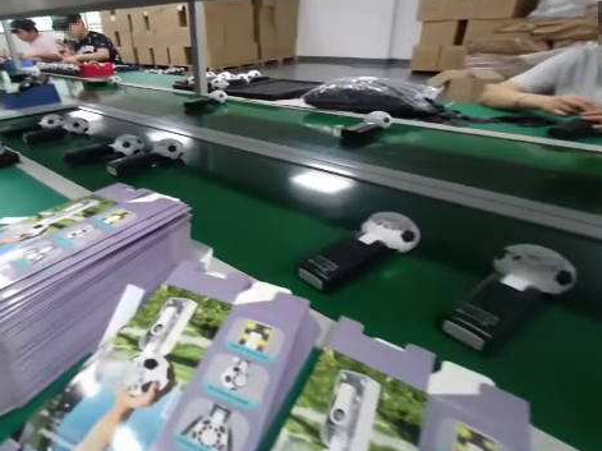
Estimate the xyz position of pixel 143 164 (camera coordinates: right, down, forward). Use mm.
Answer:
(-314, -152, 754)

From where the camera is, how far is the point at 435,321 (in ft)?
1.540

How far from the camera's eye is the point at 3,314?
302 mm

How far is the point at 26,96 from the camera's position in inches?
45.48

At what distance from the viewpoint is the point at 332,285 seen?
0.495 m

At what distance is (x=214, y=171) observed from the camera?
5.706ft

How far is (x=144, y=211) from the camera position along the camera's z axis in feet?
1.406

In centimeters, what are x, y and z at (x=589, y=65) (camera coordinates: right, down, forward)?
(81.3, -61.4, 124.9)

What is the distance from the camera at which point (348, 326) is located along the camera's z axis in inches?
16.90

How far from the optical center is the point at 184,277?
43.9 cm

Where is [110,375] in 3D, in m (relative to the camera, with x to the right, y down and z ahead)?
(-0.153, 0.156, 0.342)

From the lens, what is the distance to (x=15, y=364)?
0.321m
